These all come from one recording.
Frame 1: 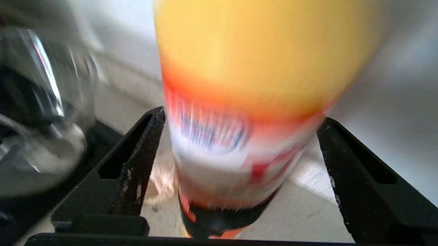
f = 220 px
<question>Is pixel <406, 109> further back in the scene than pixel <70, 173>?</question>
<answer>No.</answer>
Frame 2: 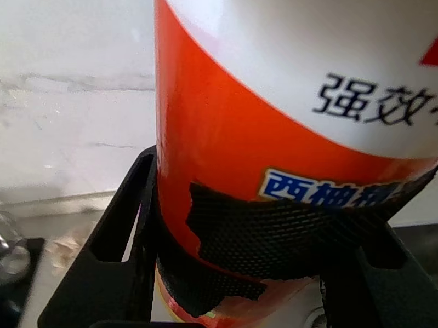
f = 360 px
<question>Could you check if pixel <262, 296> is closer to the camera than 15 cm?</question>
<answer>Yes.</answer>
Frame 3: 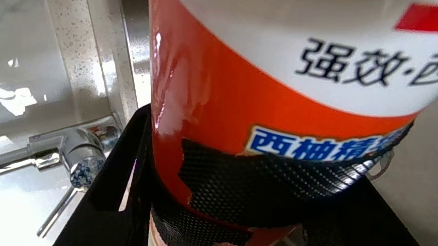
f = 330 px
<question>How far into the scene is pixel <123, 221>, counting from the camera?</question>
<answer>8.2 cm.</answer>
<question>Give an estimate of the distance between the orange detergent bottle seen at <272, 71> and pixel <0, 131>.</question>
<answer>44.6 cm.</answer>
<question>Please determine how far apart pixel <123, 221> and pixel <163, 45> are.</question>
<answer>4.6 cm.</answer>
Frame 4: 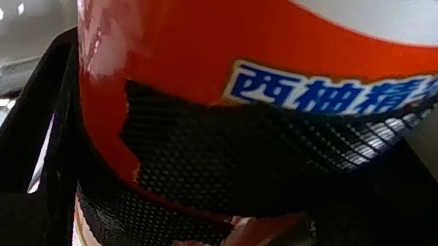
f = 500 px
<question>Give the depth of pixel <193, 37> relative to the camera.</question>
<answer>6.3 cm.</answer>
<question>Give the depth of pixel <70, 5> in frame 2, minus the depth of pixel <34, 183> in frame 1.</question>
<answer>20.8 cm.</answer>
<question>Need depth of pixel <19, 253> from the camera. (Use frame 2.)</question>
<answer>66.1 cm.</answer>
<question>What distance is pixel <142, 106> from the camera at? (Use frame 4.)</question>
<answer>7.6 cm.</answer>
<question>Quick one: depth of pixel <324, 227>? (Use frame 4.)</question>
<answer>10.3 cm.</answer>
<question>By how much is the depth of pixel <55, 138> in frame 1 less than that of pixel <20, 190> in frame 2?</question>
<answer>49.1 cm.</answer>
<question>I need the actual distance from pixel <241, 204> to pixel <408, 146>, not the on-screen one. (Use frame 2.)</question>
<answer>3.1 cm.</answer>
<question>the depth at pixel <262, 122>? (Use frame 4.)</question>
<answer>7.2 cm.</answer>
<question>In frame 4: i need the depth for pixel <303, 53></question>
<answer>6.2 cm.</answer>
